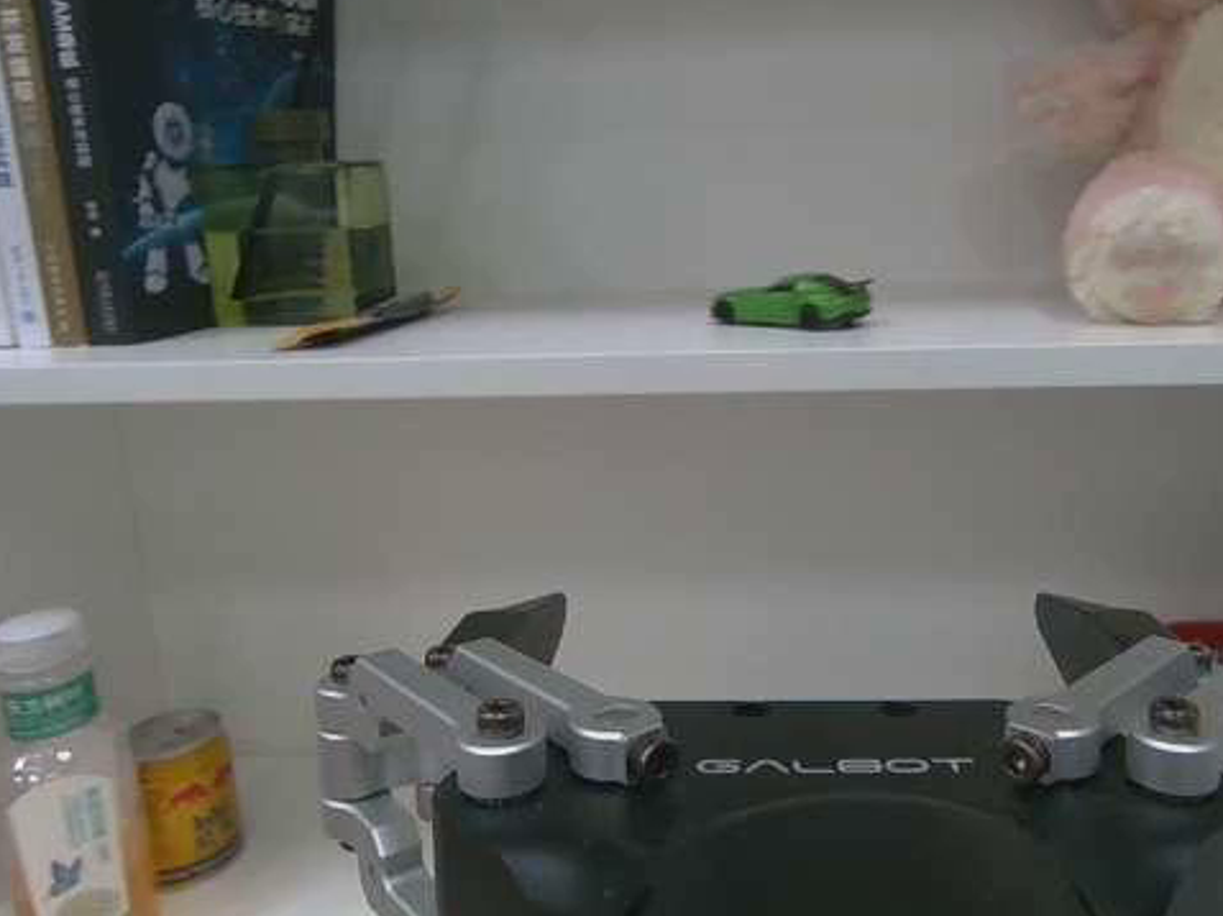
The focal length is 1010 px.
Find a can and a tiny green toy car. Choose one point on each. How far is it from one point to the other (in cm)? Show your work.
Can: pixel (180, 750), depth ≈ 60.8 cm
Tiny green toy car: pixel (812, 303), depth ≈ 46.6 cm
Offset in the image plane ≈ 45.7 cm
Depth offset = 60.8 - 46.6 = 14.2 cm
Distance = sqrt(offset in the image plane^2 + depth offset^2) = sqrt(45.7^2 + 14.2^2) = 47.9 cm
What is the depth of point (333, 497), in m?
0.714
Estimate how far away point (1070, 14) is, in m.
0.608
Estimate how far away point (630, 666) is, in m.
0.722
